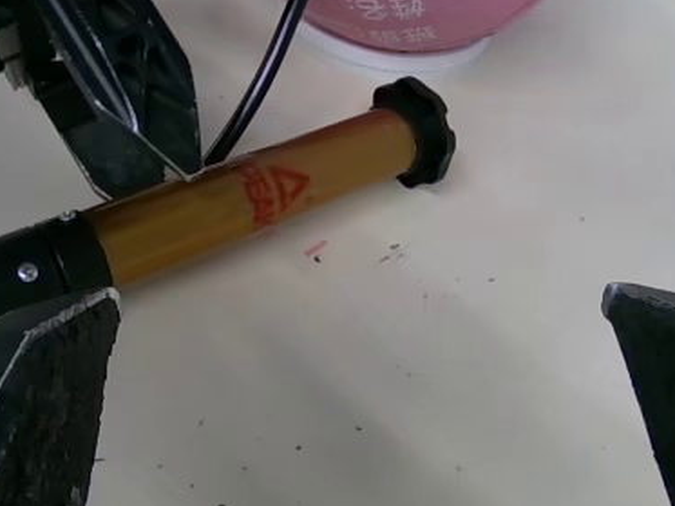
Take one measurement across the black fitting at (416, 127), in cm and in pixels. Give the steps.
Physical size ≈ 4.3 cm
Endpoints: (400, 81), (436, 181)
Apparent size = √((436 - 400)² + (181 - 81)²) = 106 px
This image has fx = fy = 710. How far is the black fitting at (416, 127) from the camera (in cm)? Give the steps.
Depth = focal length × physical size / apparent size = 710 × 4.3 / 106 = 28.8 cm
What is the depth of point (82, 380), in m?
0.087
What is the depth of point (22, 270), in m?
0.208
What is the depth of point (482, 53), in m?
0.380
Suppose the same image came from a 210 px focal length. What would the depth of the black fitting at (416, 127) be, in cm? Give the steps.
Depth = focal length × physical size / apparent size = 210 × 4.3 / 106 = 8.5 cm
